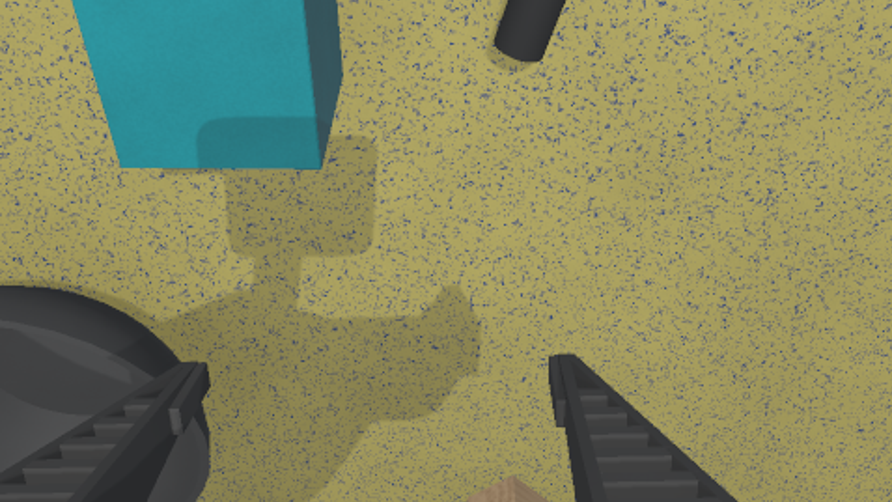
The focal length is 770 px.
<question>Determine the displacement, expressed in the gripper frame, that brings the fingertips to the block at (213, 36). In cm, please. A rough figure will do. Don't use digits.</question>
<answer>Left: four centimetres, up: six centimetres, forward: four centimetres</answer>
<question>Sideways and up-down adjustment to point the claw at the bowl at (86, 383), in cm? A rough figure will do. Don't use digits.</question>
<answer>Left: thirteen centimetres, down: nine centimetres</answer>
<question>For point (249, 495), what's the left/right correction for the gripper, in cm? A rough figure will do. Don't use digits.</question>
<answer>Left: eight centimetres</answer>
<question>Forward gap along the gripper's axis between gripper tips and the bowl at (86, 383), in cm? A rough figure will do. Don't use digits.</question>
<answer>Thirteen centimetres</answer>
<question>What is the separation between the fingertips and point (870, 71), in cm? A rough figure will do. Don't use digits.</question>
<answer>Seventeen centimetres</answer>
